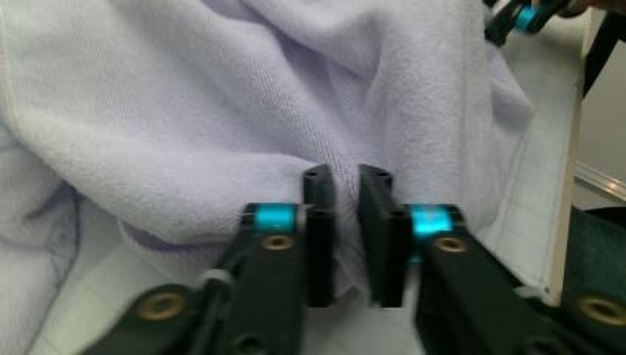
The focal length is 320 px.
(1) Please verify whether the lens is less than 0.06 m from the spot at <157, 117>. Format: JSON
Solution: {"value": false}
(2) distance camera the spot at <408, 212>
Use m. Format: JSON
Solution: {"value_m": 0.077}
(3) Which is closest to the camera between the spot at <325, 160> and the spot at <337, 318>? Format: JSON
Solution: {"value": "spot at <325, 160>"}
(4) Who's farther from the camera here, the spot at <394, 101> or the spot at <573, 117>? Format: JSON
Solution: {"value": "spot at <573, 117>"}
